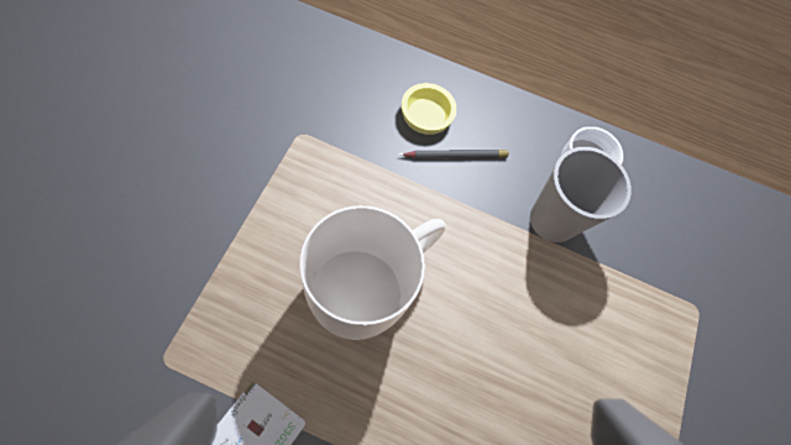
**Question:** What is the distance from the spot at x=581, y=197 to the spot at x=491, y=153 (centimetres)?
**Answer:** 9.5

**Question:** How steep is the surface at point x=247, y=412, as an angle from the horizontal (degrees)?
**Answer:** 0

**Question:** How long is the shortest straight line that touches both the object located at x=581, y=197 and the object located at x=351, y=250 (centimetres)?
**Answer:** 9.4

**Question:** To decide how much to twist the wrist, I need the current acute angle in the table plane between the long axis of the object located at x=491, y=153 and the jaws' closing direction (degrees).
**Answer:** 6

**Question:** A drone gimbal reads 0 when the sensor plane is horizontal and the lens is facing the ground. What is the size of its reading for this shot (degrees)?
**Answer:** 24

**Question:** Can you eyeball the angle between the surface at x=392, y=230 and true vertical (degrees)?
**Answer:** 1

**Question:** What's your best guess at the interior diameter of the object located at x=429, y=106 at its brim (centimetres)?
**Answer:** 4.5

